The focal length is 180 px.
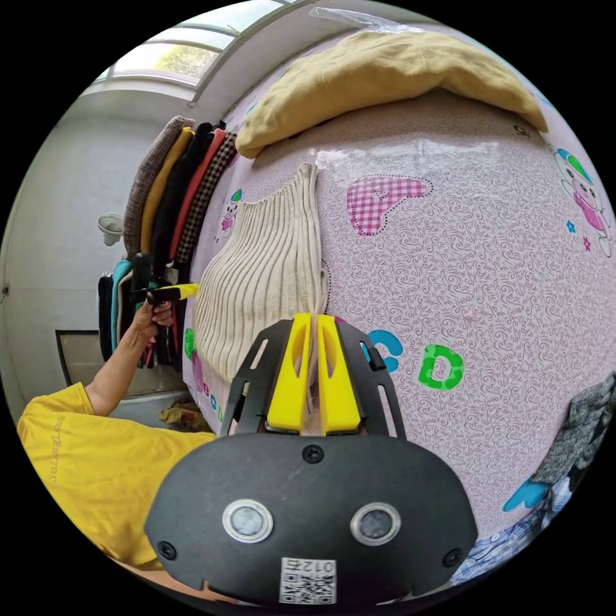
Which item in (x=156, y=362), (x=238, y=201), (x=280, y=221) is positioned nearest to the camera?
(x=280, y=221)

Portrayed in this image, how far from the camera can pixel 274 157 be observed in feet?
0.991

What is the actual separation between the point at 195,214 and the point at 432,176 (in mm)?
733

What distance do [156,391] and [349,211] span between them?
2.789m

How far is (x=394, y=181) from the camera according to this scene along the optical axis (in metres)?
0.154

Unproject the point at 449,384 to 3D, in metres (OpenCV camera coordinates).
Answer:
(0.123, 0.062, 0.123)

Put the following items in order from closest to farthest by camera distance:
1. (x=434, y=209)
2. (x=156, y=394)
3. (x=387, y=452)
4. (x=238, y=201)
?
(x=387, y=452), (x=434, y=209), (x=238, y=201), (x=156, y=394)

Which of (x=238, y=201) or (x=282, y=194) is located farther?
(x=238, y=201)

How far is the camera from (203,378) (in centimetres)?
47.7

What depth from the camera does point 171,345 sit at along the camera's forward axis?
2.168ft

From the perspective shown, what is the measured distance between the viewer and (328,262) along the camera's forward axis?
0.689 ft

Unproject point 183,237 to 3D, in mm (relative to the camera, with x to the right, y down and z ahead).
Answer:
(-495, -298, 569)

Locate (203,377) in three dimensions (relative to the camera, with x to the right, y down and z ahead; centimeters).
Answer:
(-32.4, 19.6, 47.8)

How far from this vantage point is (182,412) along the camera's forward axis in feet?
5.696

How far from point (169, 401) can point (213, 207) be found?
2.523 m

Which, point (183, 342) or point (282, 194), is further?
point (183, 342)

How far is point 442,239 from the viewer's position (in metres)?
0.129

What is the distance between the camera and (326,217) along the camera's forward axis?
0.213 meters

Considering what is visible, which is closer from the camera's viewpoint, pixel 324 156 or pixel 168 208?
pixel 324 156

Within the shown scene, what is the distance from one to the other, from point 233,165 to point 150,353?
809mm

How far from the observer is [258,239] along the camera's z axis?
27.4 cm

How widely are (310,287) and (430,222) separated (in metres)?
0.142

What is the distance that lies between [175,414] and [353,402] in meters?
2.653
